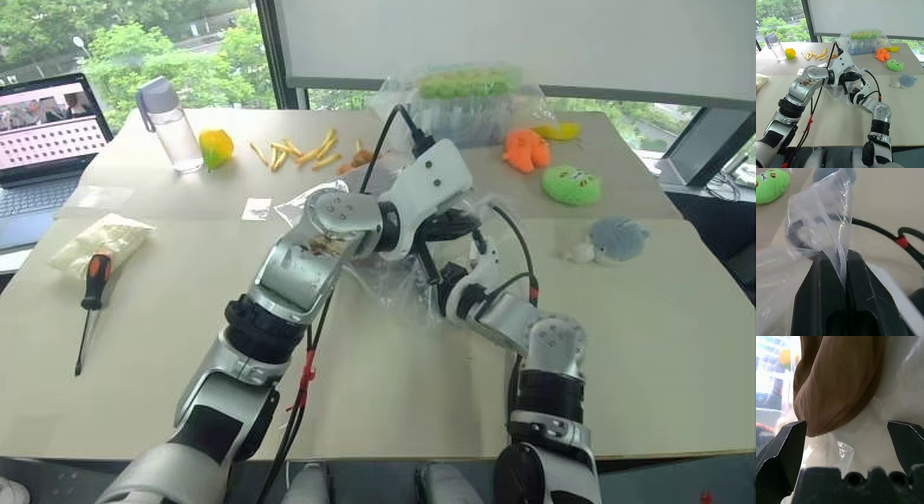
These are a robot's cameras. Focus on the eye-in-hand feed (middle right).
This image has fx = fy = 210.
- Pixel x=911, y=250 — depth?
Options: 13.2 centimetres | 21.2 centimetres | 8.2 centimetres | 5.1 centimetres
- 21.2 centimetres
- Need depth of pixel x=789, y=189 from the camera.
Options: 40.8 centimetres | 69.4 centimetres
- 40.8 centimetres
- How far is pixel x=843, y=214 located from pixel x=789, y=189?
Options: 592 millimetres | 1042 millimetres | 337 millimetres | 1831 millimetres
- 337 millimetres
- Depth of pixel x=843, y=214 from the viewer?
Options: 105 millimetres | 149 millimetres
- 105 millimetres
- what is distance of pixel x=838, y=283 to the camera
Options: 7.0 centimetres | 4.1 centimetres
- 7.0 centimetres
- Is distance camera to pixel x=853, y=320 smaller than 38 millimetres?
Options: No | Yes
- No
